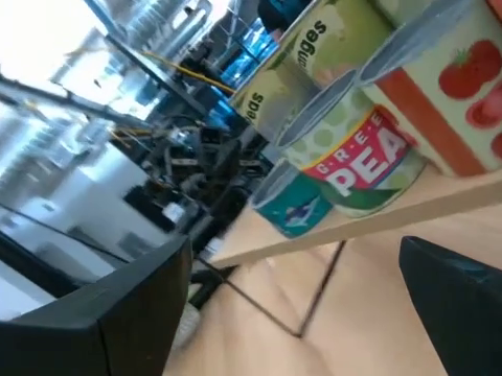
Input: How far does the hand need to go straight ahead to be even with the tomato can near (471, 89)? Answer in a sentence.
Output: In the gripper's forward direction, the gap from the tips to the tomato can near (471, 89) measures 2.6 cm.
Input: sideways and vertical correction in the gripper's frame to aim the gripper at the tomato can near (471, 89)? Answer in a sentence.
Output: Move the gripper 5.9 cm to the right and 4.7 cm up.
